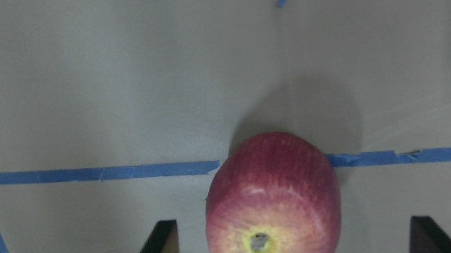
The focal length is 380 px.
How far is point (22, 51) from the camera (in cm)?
23.2
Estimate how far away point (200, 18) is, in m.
0.215
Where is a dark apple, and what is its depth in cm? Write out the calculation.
Pixel: (273, 208)
Opposite edges: (206, 208), (340, 208)
Size in pixels = 340 - 206 = 134 px
Physical size ≈ 6.9 cm
Distance from the camera = focal length * physical size / size in pixels = 380 * 6.9 / 134 = 19.6 cm
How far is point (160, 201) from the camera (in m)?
0.264
